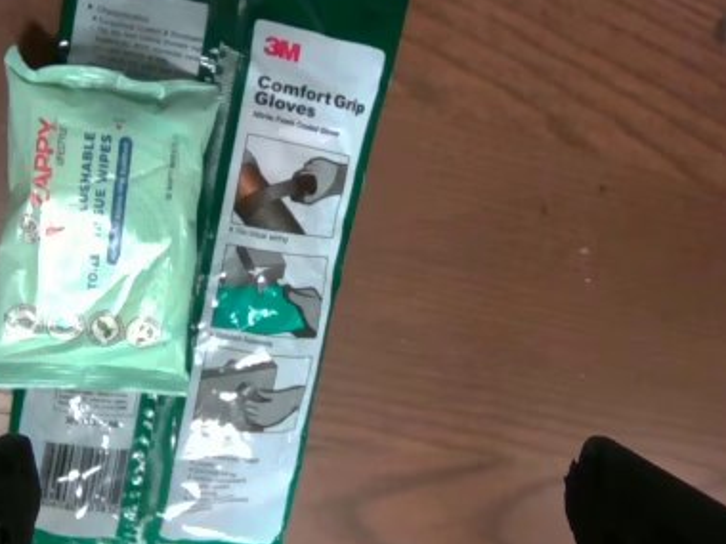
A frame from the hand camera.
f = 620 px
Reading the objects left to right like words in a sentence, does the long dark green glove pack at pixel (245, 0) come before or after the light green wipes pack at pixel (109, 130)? After
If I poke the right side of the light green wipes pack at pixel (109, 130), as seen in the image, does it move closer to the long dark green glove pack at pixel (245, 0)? No
